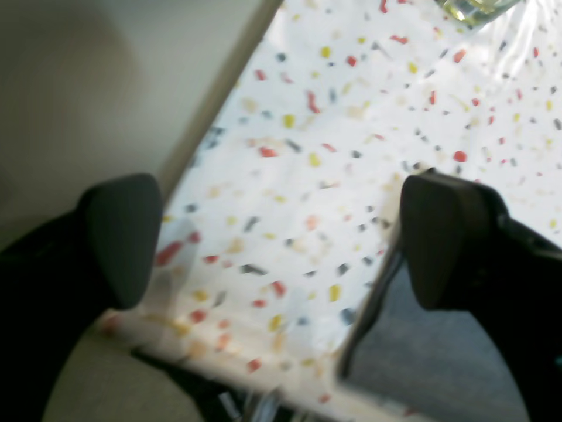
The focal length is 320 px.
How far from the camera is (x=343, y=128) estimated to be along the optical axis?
0.272 meters

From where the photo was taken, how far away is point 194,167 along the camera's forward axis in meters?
0.221

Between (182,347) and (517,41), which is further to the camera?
(517,41)

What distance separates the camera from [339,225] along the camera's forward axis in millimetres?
266

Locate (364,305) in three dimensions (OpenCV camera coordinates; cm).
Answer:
(7.1, 8.0, 26.7)

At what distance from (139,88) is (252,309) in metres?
0.177

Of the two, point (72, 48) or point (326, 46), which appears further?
point (326, 46)

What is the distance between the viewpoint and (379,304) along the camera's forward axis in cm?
26.7

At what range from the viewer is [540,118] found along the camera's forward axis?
1.128 ft

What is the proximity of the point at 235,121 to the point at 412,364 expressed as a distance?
247mm

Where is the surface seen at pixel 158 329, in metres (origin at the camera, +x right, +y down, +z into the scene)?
(-0.079, 0.076, 0.205)

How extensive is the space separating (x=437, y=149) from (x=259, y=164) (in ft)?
0.580

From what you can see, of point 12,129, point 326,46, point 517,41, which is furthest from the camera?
point 517,41

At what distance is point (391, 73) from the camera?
0.291 metres

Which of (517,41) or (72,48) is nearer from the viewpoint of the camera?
(72,48)

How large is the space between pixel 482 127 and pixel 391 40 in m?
0.128

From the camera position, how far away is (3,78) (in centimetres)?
20.2

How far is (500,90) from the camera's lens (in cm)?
32.9

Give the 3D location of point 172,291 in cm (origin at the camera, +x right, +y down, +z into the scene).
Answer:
(-7.3, 5.5, 21.8)

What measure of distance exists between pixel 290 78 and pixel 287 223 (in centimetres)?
11.5

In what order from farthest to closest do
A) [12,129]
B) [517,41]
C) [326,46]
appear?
[517,41]
[326,46]
[12,129]

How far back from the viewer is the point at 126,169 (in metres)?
0.219
